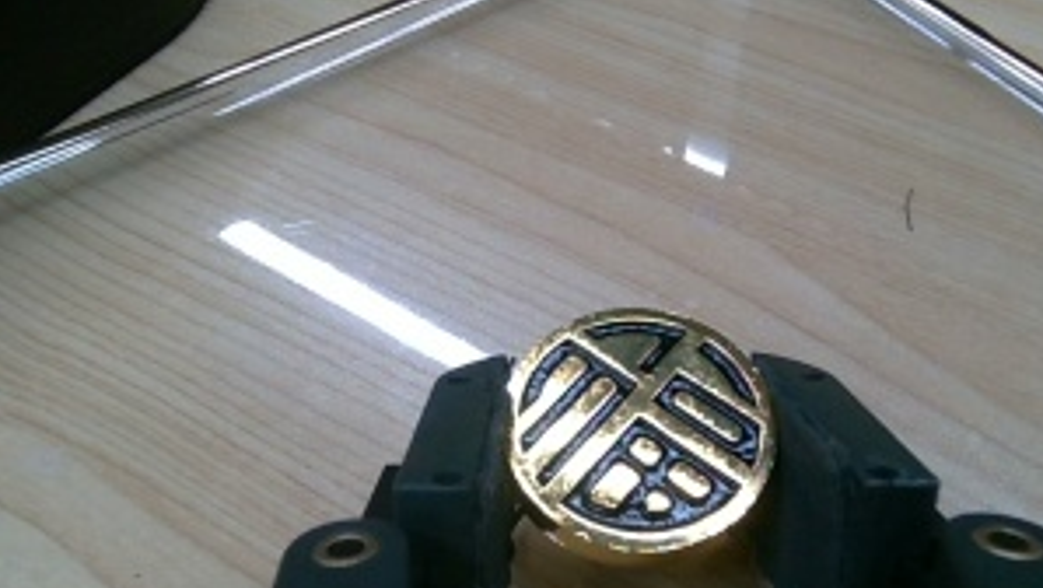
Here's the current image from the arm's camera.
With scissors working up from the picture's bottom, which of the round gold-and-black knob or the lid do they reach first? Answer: the round gold-and-black knob
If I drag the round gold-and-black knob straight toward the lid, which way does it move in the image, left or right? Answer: right
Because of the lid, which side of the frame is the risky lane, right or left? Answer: right
